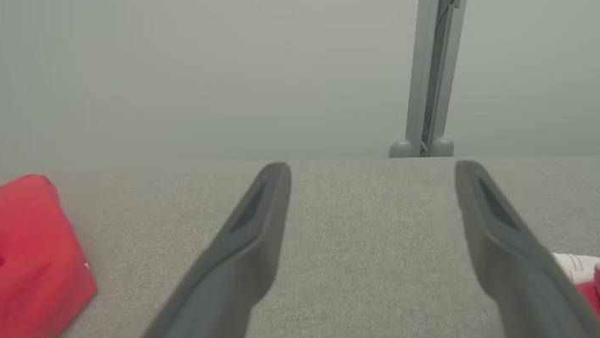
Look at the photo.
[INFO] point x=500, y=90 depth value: 66.4 cm
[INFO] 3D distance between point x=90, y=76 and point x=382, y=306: 61.7 cm
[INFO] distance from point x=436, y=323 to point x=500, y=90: 54.4 cm
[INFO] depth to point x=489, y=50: 63.1 cm
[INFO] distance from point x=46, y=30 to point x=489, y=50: 67.8 cm
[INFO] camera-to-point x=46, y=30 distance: 66.3 cm
